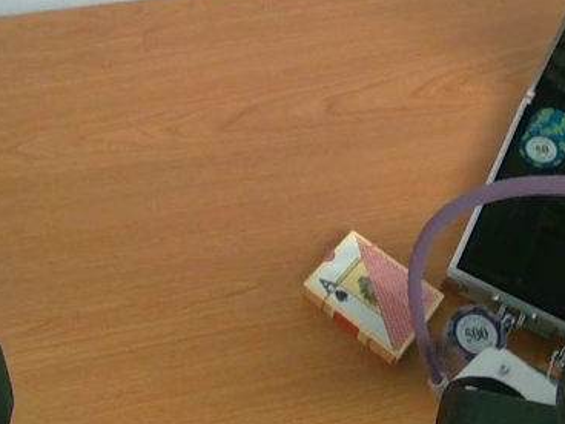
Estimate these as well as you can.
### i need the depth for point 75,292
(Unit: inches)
19.5 inches

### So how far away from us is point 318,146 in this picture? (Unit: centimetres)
57.0 centimetres

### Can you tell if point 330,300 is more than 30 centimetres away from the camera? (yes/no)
yes

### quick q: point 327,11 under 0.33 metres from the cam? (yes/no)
no

